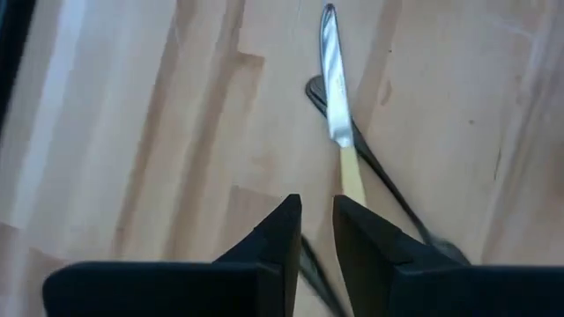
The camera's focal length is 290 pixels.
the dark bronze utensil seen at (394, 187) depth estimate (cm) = 20
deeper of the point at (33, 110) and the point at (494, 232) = point at (33, 110)
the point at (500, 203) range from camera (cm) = 19
